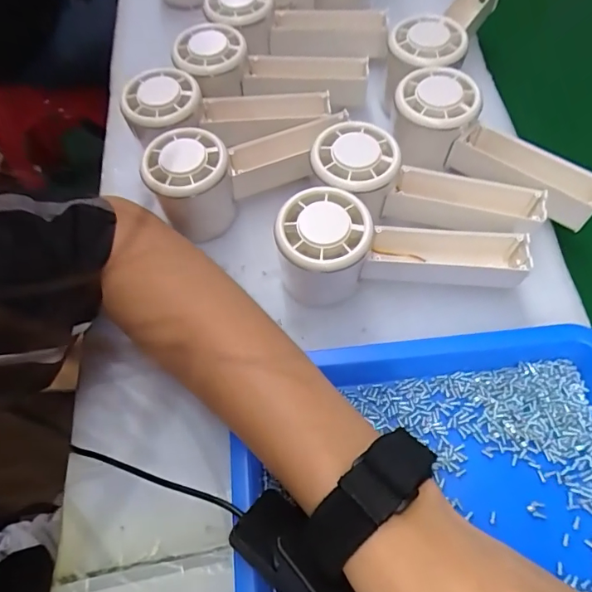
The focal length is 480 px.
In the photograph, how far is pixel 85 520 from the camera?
0.872ft

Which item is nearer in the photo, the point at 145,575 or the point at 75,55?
the point at 145,575

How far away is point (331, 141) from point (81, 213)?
0.161 m

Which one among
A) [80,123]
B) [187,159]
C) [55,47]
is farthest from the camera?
[80,123]

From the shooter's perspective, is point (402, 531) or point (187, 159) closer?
point (402, 531)

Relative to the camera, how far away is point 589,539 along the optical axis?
250mm

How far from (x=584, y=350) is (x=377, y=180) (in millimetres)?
155

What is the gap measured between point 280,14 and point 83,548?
0.413 metres

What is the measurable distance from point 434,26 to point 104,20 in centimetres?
69.9

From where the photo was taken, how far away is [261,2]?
0.372 meters

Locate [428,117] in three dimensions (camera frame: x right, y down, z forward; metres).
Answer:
(0.088, -0.119, 0.321)

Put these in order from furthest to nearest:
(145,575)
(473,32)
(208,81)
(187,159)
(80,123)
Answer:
(80,123) > (473,32) > (208,81) > (187,159) > (145,575)

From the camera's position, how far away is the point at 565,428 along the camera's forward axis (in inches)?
10.75

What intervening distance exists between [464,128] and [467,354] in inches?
5.97

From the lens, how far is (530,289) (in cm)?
31.4

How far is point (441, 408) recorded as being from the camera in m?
0.284

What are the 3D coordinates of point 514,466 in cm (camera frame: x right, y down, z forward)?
(12.1, 9.5, 26.8)

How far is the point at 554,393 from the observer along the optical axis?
28.0cm

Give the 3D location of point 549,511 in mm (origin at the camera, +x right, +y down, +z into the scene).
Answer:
(135, 115, 257)

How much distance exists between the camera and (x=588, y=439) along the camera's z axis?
0.884 feet

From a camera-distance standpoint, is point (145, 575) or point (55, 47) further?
point (55, 47)

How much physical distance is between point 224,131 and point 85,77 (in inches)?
31.31

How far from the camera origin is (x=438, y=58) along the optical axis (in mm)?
341
